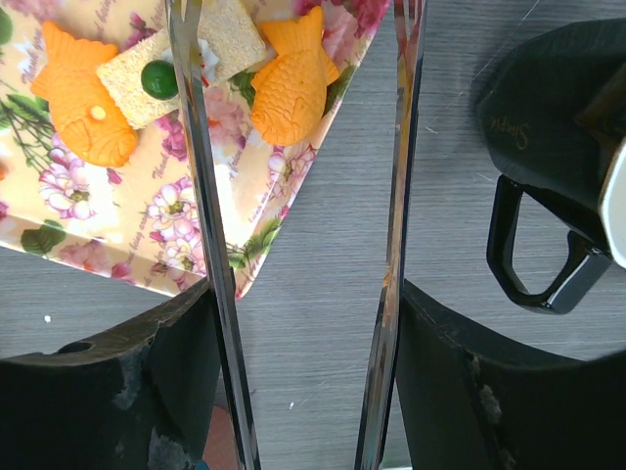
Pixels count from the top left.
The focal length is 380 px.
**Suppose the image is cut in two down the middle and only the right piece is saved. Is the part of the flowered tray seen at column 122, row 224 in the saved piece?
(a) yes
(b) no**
(b)

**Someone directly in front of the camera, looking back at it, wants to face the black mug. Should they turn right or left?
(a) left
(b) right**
(a)

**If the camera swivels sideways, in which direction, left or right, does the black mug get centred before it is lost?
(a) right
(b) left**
(a)

